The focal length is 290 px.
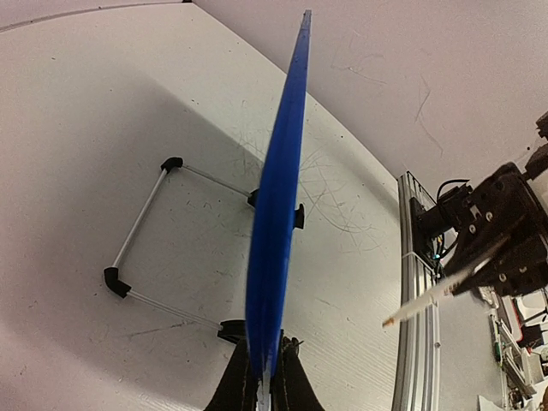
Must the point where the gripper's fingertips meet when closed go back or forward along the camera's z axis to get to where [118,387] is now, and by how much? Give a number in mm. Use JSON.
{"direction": "forward", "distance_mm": 62}

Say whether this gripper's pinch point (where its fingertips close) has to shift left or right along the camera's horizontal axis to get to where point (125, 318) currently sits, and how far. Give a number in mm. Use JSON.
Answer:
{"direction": "left", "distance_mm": 106}

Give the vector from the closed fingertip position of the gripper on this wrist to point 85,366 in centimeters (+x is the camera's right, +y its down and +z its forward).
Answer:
(-12.5, 6.3, 5.7)

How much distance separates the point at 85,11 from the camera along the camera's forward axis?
358mm

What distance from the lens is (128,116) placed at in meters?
0.300

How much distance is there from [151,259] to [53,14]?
430 mm

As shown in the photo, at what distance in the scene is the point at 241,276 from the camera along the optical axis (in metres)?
0.274

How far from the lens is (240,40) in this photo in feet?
2.068

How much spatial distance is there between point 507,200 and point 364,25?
56.8 cm

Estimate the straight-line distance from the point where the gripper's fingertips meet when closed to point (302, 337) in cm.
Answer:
20.3

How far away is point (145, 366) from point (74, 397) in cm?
5.9

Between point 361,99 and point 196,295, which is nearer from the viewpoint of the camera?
point 196,295

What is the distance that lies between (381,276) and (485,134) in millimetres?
503

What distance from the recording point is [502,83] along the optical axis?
1.637ft

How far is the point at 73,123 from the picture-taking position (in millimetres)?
249

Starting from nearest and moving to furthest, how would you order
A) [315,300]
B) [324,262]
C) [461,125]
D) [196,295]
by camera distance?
[196,295], [315,300], [324,262], [461,125]

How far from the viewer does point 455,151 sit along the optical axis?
25.20 inches

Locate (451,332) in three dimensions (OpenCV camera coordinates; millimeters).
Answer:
(357, 256, 445)

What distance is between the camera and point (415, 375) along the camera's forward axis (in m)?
0.318

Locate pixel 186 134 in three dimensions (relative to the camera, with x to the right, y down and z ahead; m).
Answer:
(-0.098, -0.079, 0.339)

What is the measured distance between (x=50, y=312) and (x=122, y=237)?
0.290 feet

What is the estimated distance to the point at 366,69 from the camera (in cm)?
61.5

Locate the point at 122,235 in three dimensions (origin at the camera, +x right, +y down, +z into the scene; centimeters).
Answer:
(-12.2, 3.0, 22.5)

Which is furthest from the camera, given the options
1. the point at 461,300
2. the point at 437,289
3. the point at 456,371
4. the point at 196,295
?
the point at 461,300

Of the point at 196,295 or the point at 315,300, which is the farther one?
the point at 315,300

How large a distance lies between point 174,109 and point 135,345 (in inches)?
11.17

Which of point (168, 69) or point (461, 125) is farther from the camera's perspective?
point (461, 125)
